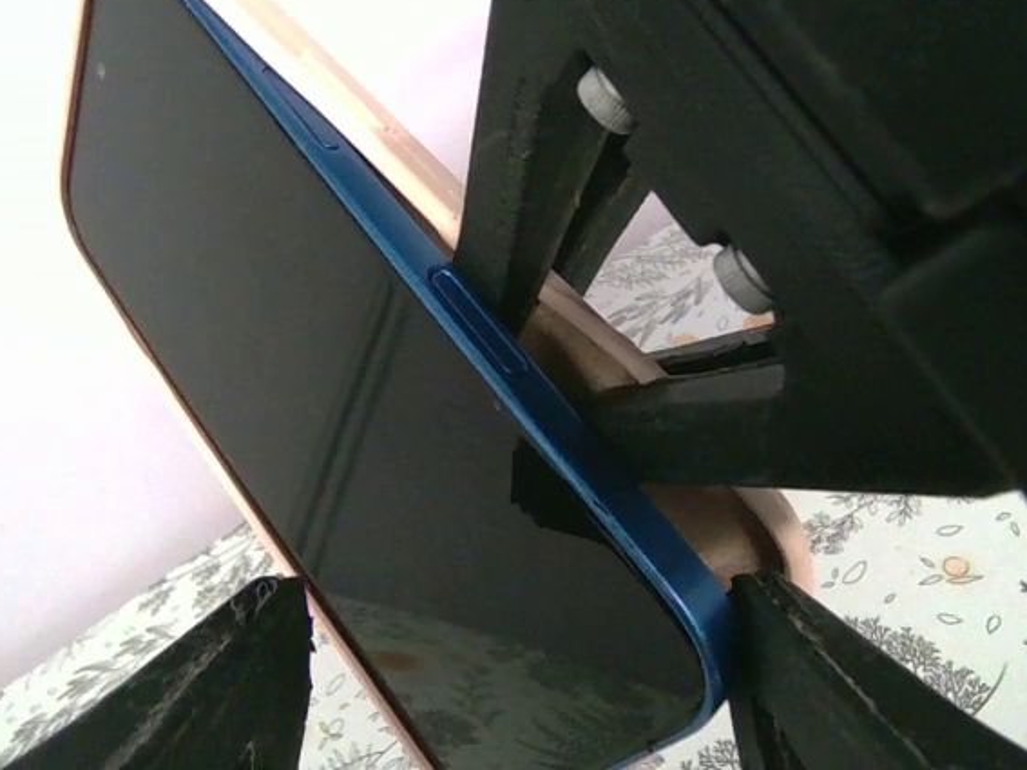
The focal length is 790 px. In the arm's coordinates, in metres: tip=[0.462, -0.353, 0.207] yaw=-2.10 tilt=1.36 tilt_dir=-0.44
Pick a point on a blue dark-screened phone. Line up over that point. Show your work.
Blue dark-screened phone: at (328, 406)
Going straight down, the gripper lands at: (548, 662)
Offset right in the picture ≈ -0.025 m
Offset up in the picture ≈ 0.035 m
Picture right, in the arm's axes = (cos(yaw), sin(yaw)) = (cos(-2.10), sin(-2.10)) = (-0.505, -0.863)
Picture up, in the arm's axes = (-sin(yaw), cos(yaw)) = (0.863, -0.505)
Move = offset right × picture right + offset up × picture up = -0.025 × (-0.505, -0.863) + 0.035 × (0.863, -0.505) = (0.043, 0.004) m
New position = tip + move = (0.462, -0.353) + (0.043, 0.004) = (0.505, -0.349) m
Length of the move = √(0.043² + 0.004²) = 0.043 m
Already lined up (within 0.02 m)? 0.043 ≥ 0.02, so no
